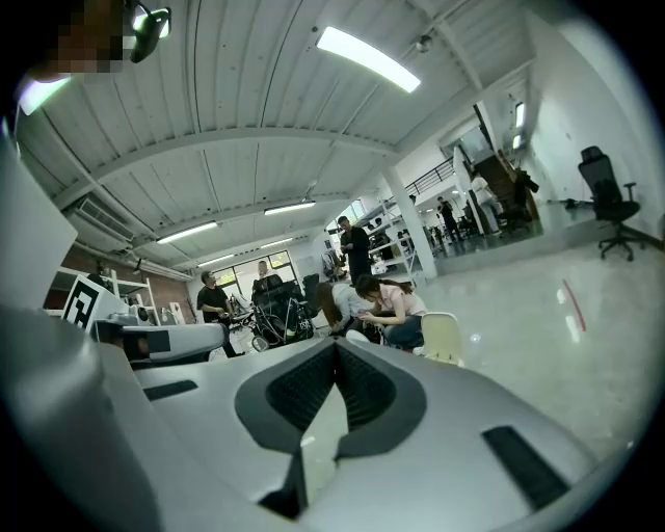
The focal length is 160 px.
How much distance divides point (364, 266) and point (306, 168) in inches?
82.15

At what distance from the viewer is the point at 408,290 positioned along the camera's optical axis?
1.297 metres

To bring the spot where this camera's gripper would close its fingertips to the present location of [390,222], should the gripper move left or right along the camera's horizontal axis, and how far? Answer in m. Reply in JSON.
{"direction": "right", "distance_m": 1.096}

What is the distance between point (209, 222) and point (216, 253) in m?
2.235

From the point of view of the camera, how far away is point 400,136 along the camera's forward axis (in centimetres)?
241.5

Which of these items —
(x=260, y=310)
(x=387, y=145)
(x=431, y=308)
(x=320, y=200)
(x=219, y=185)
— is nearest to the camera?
(x=260, y=310)

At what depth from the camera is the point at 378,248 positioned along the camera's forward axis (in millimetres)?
3393

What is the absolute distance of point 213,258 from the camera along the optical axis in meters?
4.208

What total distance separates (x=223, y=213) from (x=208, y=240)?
4.836 feet

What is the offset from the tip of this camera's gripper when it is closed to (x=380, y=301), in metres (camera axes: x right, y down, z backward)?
(0.404, 0.284, -1.208)

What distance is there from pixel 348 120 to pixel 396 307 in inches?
93.44

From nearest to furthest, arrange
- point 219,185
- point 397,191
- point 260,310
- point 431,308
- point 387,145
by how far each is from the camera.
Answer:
1. point 260,310
2. point 431,308
3. point 219,185
4. point 387,145
5. point 397,191

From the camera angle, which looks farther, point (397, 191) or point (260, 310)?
point (397, 191)

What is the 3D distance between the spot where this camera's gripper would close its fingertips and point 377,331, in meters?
1.362

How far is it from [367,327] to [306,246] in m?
4.297

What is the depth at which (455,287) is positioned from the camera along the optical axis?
2017 mm

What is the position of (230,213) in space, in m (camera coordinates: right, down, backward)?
(-2.188, -1.036, -2.834)

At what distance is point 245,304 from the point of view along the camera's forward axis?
8.105 feet

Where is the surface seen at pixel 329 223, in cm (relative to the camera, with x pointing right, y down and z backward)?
(-16.9, -126.5, -494.5)

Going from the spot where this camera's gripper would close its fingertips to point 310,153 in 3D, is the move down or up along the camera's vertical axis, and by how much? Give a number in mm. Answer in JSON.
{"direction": "up", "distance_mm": 1873}

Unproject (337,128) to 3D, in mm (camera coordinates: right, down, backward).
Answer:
(30, -2002, -1904)

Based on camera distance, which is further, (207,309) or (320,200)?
(320,200)

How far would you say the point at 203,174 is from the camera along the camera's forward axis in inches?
65.97

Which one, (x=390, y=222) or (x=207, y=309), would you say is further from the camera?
(x=390, y=222)

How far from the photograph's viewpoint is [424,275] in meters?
3.008

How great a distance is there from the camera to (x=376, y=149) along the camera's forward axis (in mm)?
2409

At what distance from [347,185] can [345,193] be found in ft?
1.317
